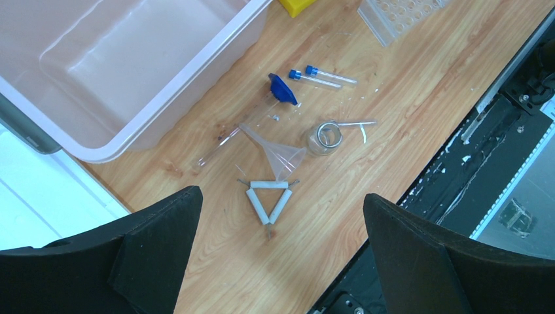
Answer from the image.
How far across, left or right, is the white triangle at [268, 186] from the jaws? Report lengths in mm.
Left: 23 millimetres
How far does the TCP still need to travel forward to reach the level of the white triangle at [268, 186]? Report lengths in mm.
152 millimetres
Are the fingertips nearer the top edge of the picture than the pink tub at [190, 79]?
No
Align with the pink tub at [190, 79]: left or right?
Left
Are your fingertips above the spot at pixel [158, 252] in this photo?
Yes
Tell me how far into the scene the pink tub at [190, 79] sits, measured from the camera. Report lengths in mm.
277 millimetres
